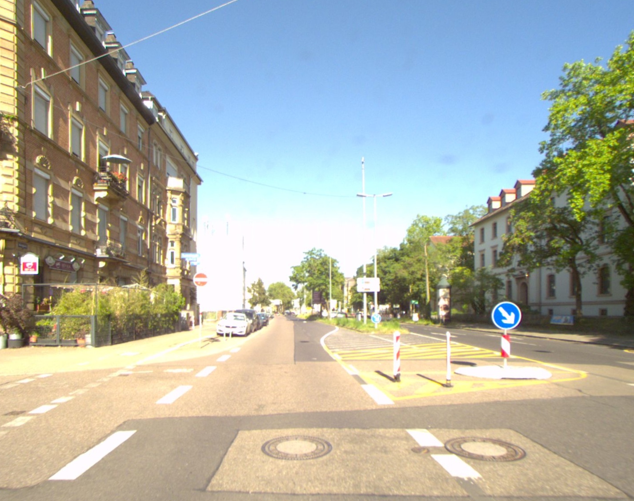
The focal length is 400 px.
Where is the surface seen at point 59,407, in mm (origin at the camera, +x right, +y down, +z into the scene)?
(-4487, 2697, 6337)

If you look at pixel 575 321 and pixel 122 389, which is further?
pixel 575 321

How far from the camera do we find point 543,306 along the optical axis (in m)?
43.2

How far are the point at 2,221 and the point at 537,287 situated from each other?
45544 millimetres

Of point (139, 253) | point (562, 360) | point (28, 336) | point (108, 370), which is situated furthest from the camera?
point (139, 253)

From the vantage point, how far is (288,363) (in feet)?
39.5

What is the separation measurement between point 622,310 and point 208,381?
117 ft

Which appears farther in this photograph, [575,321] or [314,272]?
[314,272]

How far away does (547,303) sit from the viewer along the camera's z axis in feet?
140

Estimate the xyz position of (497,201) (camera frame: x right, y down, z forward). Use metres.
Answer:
(23.75, -6.03, 58.06)

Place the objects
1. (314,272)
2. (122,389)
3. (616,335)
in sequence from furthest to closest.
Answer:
1. (314,272)
2. (616,335)
3. (122,389)

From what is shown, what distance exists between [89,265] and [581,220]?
3289 centimetres

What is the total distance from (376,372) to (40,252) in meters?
15.1

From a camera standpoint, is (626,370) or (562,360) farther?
(562,360)

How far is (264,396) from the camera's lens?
746cm

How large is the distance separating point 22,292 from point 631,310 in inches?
1358

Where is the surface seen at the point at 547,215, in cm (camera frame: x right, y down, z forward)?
(1824, -248, 3495)

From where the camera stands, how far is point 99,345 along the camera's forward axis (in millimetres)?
15154

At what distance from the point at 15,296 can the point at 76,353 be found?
3617 mm

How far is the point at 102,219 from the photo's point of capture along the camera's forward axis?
22.5 meters

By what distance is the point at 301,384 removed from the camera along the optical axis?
888 cm

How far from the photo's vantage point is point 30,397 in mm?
6985

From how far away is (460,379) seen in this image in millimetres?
8704
